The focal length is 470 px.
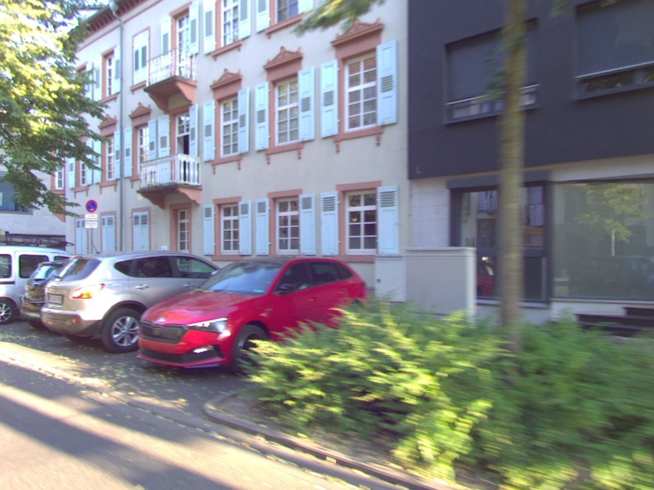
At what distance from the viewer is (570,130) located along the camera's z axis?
8.85 meters

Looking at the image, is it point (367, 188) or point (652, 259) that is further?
point (367, 188)

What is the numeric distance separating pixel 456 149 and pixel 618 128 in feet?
9.43

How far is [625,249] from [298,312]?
6380 mm

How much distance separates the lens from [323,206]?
1238cm

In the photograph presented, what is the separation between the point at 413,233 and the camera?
1088 cm

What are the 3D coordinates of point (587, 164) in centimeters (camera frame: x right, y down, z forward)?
(477, -144, 884)

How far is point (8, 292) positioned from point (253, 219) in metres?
6.53

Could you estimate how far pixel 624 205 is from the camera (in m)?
8.88

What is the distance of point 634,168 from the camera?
27.6ft

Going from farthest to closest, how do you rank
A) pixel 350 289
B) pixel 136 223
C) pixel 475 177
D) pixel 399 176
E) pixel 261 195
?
pixel 136 223 > pixel 261 195 > pixel 399 176 > pixel 475 177 > pixel 350 289

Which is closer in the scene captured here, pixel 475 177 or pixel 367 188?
pixel 475 177

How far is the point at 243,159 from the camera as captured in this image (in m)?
14.3

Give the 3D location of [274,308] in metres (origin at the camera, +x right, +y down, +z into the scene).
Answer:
(-0.72, 0.83, 6.23)

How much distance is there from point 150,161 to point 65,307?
11456 millimetres

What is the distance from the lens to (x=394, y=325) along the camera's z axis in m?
10.0

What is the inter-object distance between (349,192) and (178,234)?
762cm

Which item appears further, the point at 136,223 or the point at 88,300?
the point at 136,223

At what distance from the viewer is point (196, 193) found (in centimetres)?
1539

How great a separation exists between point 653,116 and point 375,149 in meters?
5.50

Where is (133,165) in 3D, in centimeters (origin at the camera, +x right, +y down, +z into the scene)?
(-767, -304, 1817)

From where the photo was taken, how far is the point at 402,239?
1104 cm

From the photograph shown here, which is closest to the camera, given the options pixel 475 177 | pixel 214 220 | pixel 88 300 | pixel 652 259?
pixel 88 300
